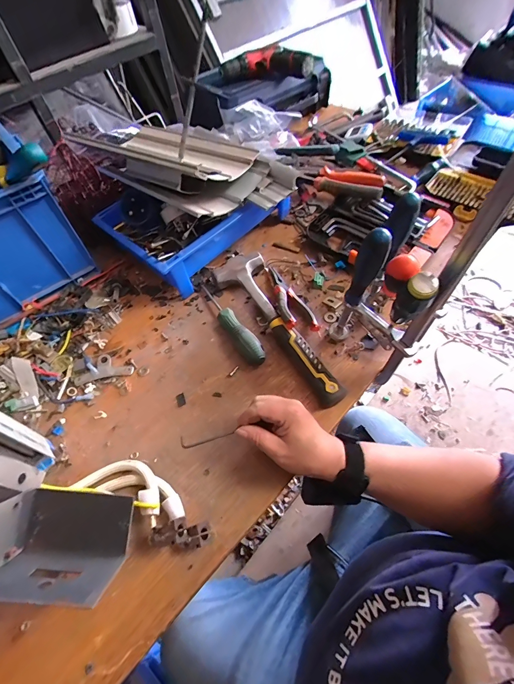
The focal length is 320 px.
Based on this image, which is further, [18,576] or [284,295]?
[284,295]

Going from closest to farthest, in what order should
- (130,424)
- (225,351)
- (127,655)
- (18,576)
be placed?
(18,576) < (127,655) < (130,424) < (225,351)

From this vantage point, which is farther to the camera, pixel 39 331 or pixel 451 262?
pixel 39 331

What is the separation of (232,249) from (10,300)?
385 millimetres

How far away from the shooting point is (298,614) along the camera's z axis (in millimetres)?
439

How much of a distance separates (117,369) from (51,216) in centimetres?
25.7

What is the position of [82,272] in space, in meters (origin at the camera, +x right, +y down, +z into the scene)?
(-0.314, -0.125, 0.572)

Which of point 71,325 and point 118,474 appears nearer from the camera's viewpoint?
point 118,474

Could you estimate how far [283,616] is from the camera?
0.443 meters

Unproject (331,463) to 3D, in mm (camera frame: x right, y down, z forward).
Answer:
(81, 133, 346)

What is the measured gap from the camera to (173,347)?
1.642ft

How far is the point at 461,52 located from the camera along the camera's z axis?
1.954 metres

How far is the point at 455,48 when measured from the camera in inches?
77.12

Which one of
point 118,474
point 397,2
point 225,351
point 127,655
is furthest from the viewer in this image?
point 397,2

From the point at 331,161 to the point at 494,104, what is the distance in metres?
1.289

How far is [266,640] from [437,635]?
0.276 meters

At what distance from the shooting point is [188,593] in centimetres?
33.8

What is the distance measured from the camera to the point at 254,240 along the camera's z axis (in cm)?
60.9

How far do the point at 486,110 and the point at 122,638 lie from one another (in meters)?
2.123

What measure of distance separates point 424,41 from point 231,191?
2394mm

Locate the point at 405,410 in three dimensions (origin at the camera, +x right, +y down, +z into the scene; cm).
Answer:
(50.0, 23.1, 106.7)

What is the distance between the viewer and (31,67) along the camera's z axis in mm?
677

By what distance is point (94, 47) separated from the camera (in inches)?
29.46
